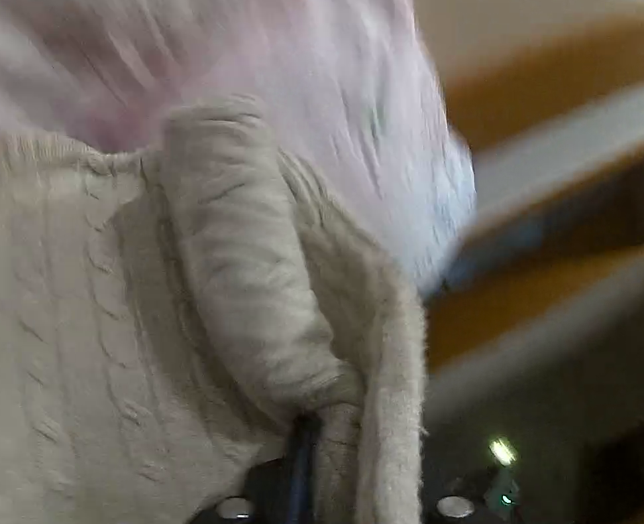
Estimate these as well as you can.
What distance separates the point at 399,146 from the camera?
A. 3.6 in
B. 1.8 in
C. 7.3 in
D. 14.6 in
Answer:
D
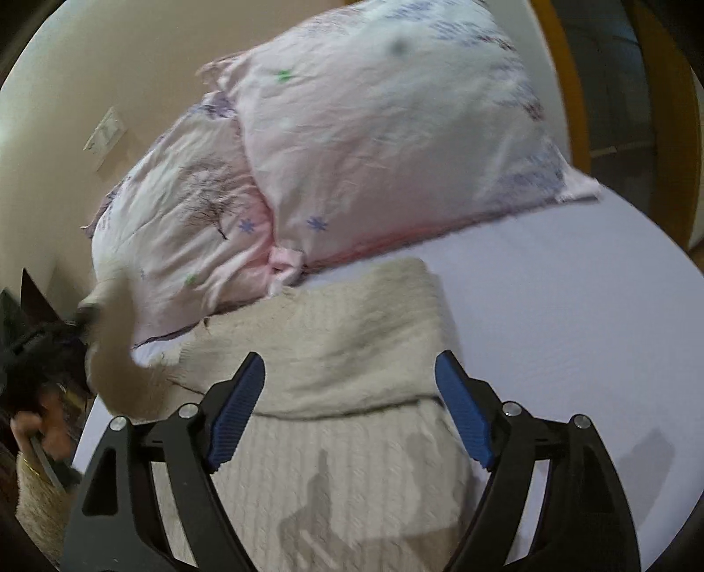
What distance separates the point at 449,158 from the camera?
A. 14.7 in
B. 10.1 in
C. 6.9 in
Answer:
B
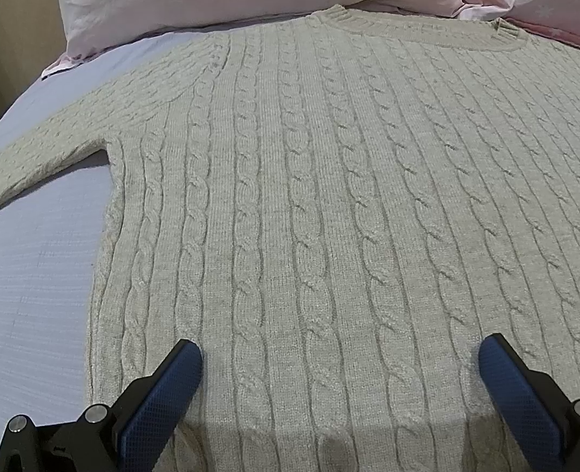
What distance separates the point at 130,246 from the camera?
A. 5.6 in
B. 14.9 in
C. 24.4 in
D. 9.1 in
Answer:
A
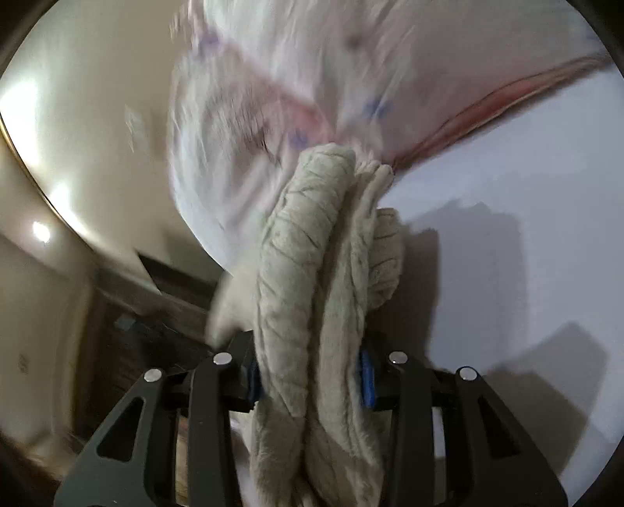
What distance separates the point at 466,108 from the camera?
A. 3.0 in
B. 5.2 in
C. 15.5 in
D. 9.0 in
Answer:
B
